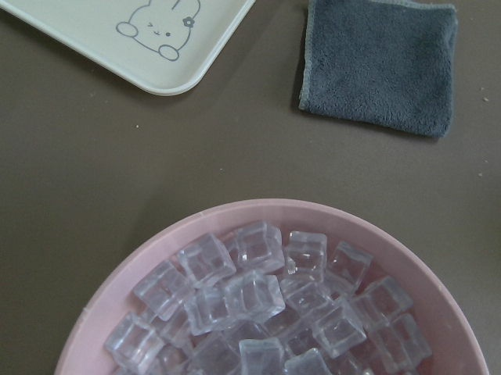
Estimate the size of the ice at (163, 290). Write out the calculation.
True span ≈ 2.4 cm
Endpoints: (148, 306), (180, 273)
Span in the image = sqrt((180 - 148)^2 + (306 - 273)^2) = 46 px
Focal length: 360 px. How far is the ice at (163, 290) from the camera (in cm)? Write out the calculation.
Depth = focal length * true span / span in the image = 360 * 2.4 / 46 = 18.8 cm
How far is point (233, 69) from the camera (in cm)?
30.4
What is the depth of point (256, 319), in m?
0.207
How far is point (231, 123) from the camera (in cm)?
29.3
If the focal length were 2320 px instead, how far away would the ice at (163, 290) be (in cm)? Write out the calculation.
Depth = focal length * true span / span in the image = 2320 * 2.4 / 46 = 121.0 cm
